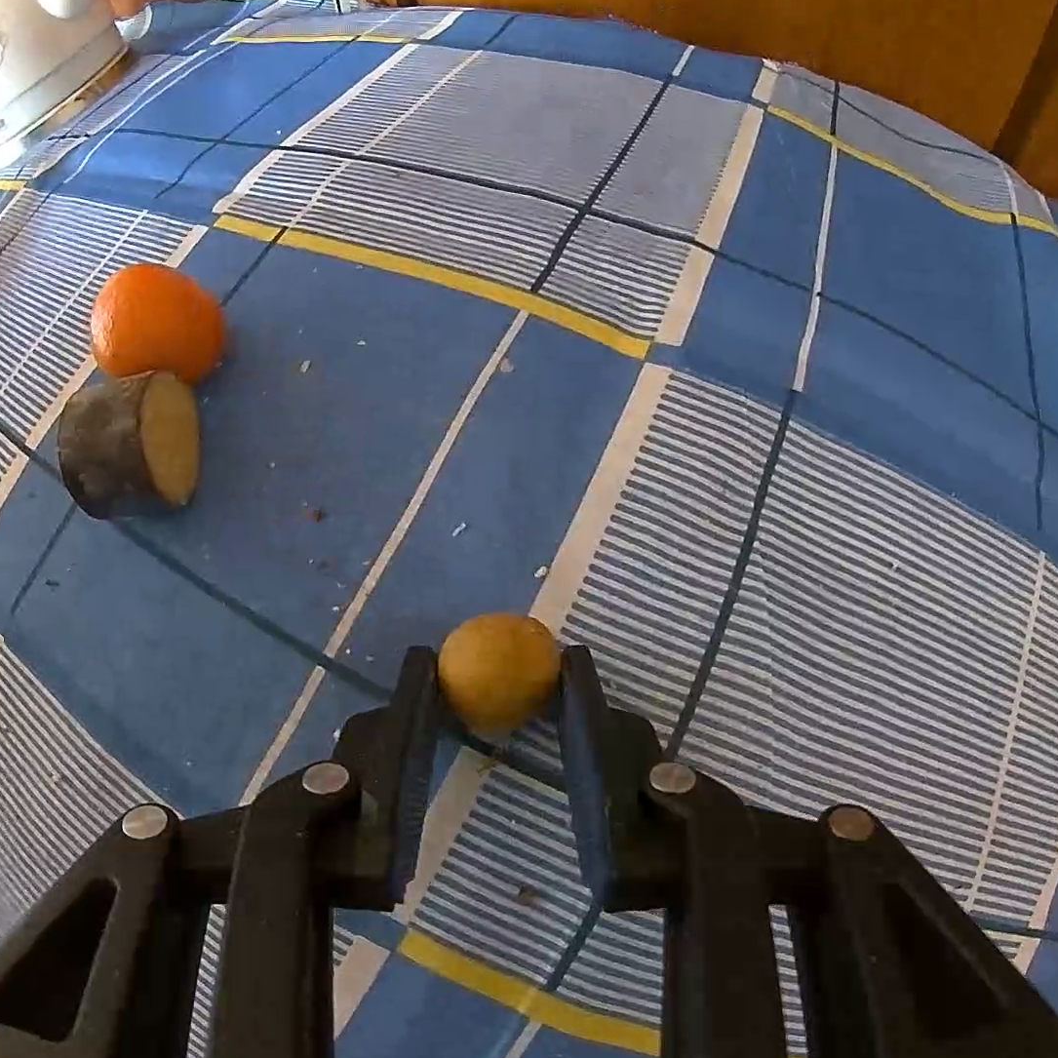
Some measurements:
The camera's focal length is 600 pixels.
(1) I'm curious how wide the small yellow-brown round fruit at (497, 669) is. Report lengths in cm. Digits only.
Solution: 2.5
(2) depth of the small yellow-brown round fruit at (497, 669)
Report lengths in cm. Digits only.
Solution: 10.7
